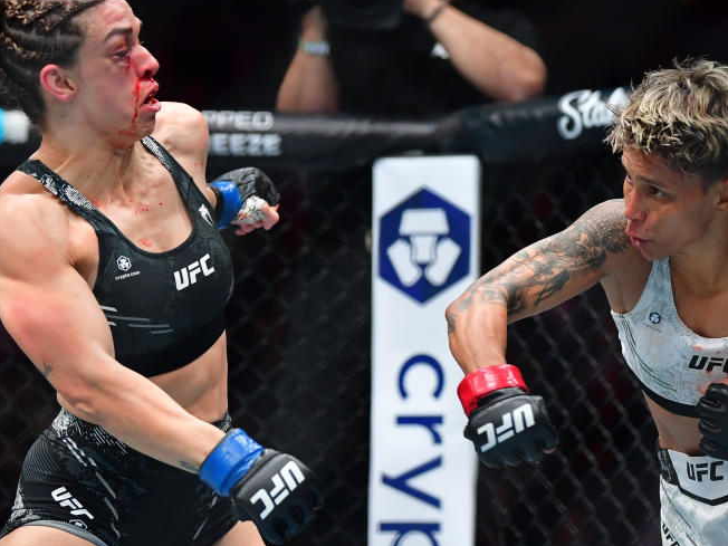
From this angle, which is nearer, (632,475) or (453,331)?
(453,331)

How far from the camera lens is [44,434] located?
4.09 metres

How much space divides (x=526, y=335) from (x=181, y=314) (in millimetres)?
1990

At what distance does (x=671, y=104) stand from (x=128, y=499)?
3.42ft

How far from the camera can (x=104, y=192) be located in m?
3.88

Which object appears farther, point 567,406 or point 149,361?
point 567,406

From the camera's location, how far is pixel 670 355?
13.1 ft

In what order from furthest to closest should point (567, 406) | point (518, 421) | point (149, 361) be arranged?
point (567, 406)
point (149, 361)
point (518, 421)

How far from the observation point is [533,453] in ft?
11.0

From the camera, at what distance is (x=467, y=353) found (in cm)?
365

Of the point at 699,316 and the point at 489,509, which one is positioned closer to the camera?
the point at 699,316

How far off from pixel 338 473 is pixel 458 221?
77 cm

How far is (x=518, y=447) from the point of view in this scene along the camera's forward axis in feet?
11.0

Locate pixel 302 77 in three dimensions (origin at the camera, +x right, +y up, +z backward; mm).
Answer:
(-141, 446, -5862)

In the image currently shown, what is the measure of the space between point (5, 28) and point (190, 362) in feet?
2.02

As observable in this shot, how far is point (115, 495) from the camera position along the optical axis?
3.97 m

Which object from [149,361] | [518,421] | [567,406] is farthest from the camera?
[567,406]

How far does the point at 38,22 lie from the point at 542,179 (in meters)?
2.30

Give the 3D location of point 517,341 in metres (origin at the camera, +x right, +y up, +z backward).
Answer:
(0.35, -0.15, -5.79)

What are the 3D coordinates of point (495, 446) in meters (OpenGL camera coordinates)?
(0.17, -0.23, -3.35)

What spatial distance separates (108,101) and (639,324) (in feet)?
3.01

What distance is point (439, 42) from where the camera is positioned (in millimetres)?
5763

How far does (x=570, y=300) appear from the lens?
5.79 metres
